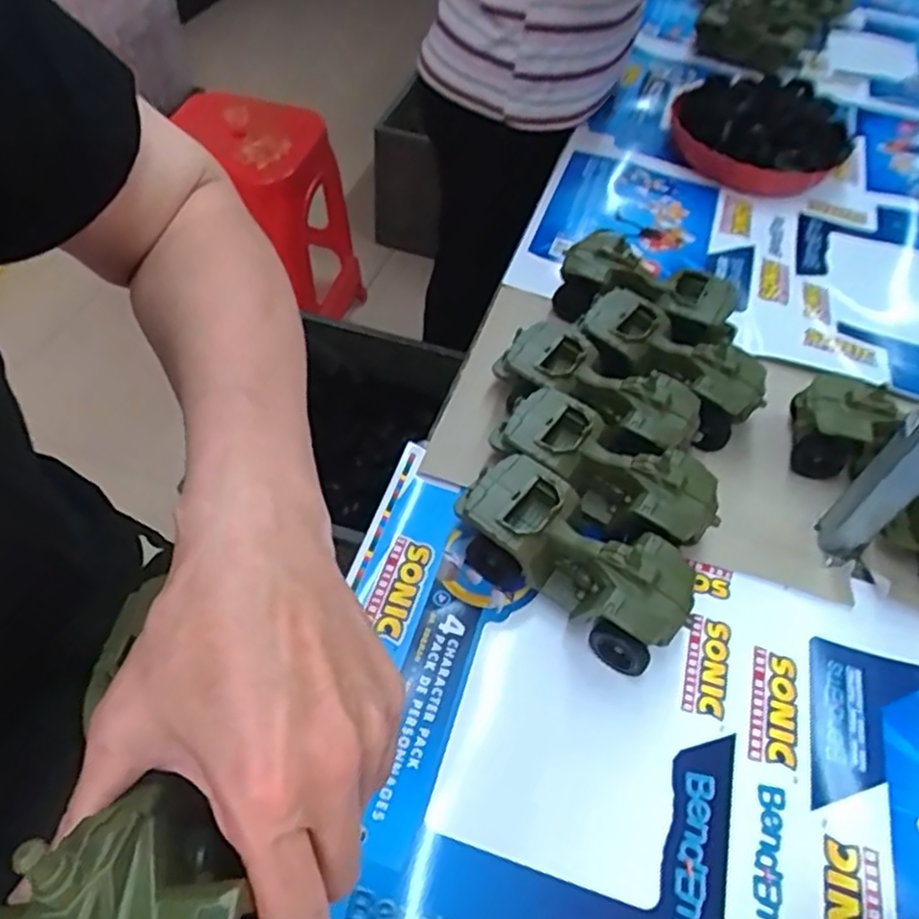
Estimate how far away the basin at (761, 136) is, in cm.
99.9
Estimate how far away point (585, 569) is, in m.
0.500
